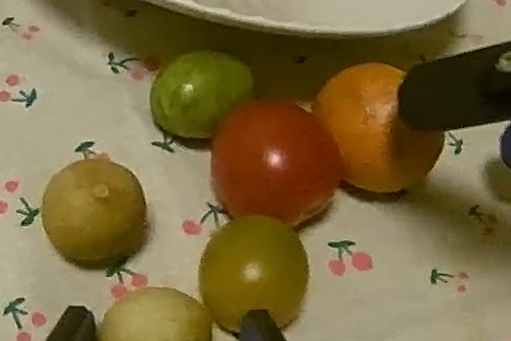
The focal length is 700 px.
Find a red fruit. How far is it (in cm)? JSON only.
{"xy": [274, 161], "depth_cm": 18.7}
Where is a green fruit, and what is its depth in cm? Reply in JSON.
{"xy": [201, 85], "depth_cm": 20.4}
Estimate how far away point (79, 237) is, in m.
0.173
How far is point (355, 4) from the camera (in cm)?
23.9
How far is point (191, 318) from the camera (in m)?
0.159
